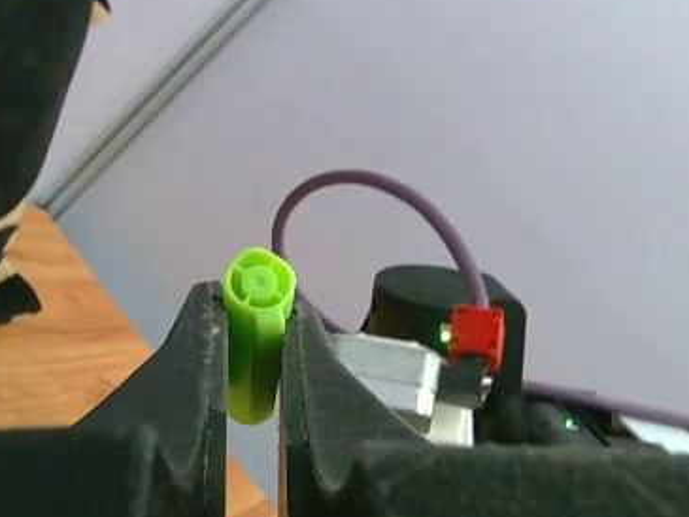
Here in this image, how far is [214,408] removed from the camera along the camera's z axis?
0.299ft

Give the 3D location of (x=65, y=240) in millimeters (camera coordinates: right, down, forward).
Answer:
(-347, -22, 885)

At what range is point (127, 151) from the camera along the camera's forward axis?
946 mm

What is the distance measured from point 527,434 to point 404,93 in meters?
0.568

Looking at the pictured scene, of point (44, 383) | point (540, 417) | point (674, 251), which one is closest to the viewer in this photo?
point (540, 417)

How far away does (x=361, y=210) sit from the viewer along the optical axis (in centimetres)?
88.4

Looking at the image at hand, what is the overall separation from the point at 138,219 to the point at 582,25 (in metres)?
0.579

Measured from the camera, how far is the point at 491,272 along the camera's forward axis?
0.847m

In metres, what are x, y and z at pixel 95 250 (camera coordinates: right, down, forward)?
(-0.330, -0.011, 0.948)

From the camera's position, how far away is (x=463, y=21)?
0.863 m

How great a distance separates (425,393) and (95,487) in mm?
229

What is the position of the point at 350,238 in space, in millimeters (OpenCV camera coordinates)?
(5, -24, 885)

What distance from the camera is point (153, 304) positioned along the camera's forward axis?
927mm

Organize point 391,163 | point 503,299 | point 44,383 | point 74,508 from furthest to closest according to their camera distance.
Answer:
point 391,163 > point 44,383 > point 503,299 > point 74,508

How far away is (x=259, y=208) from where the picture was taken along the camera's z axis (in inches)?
35.70

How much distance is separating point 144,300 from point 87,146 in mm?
214

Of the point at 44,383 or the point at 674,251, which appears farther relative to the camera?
the point at 674,251

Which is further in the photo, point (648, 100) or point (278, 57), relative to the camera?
point (278, 57)

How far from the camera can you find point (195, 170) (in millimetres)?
926

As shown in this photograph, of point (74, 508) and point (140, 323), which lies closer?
point (74, 508)

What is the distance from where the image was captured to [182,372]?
0.099 metres

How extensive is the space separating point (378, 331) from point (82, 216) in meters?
0.717

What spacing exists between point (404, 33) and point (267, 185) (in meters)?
0.246
